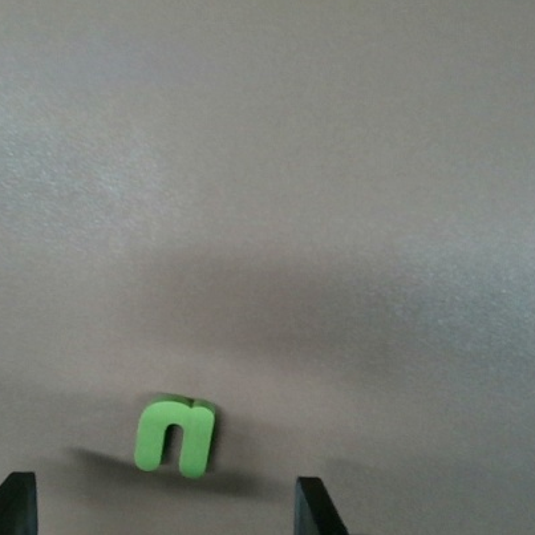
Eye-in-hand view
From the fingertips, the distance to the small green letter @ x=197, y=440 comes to 2.4 centimetres.
